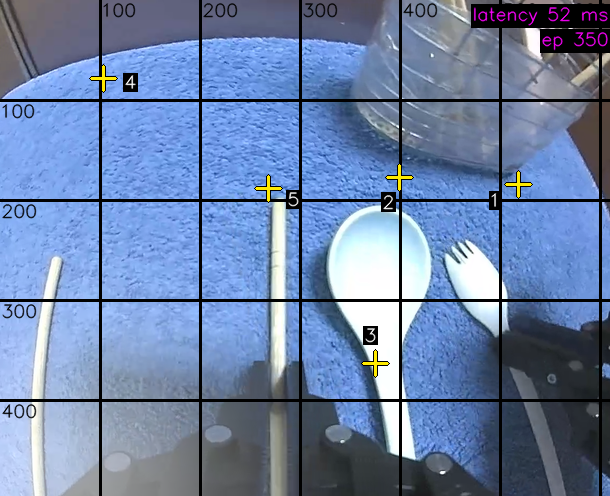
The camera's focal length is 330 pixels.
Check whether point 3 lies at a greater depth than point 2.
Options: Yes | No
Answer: No
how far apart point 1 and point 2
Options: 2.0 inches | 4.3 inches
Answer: 4.3 inches
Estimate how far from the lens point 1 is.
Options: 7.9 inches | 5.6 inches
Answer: 7.9 inches
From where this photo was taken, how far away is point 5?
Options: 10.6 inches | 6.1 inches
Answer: 6.1 inches
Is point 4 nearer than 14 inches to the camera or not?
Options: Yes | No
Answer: Yes
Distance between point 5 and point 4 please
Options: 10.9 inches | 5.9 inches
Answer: 5.9 inches
